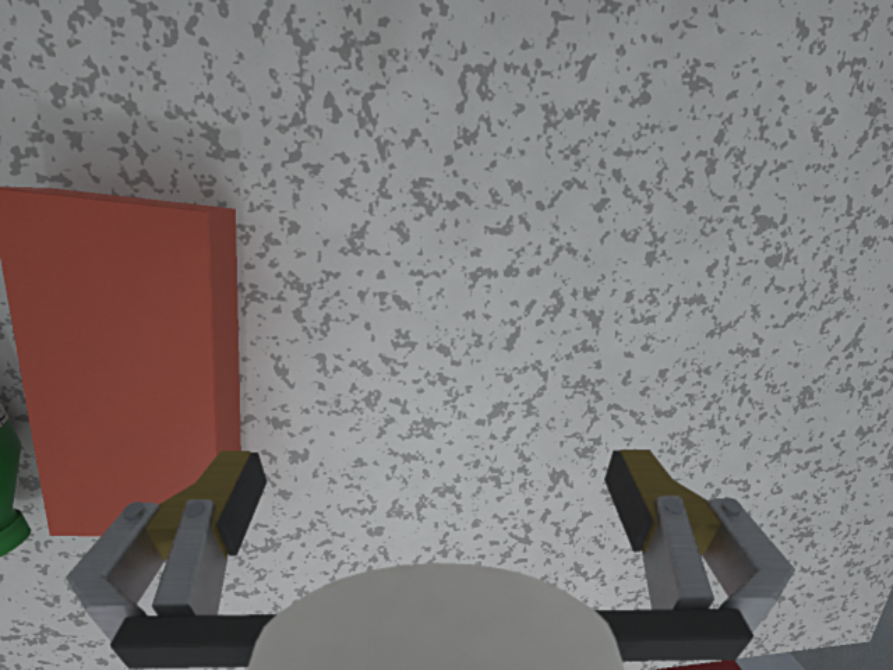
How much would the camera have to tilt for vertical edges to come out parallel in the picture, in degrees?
71

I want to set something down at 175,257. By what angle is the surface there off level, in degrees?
0

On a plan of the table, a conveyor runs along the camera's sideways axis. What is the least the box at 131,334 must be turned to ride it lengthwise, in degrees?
83

